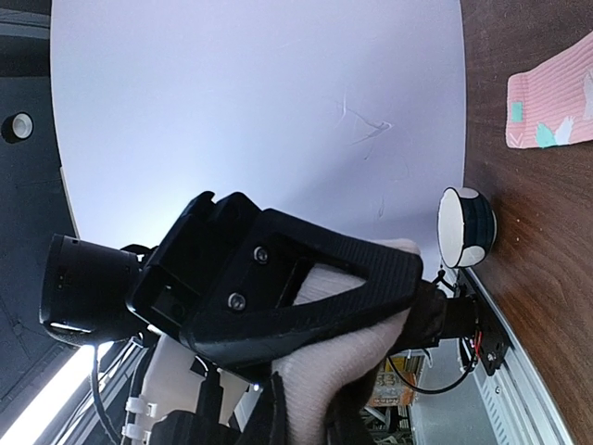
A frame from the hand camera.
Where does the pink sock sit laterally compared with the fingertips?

Right by 234 millimetres.

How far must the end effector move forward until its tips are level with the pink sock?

183 millimetres.

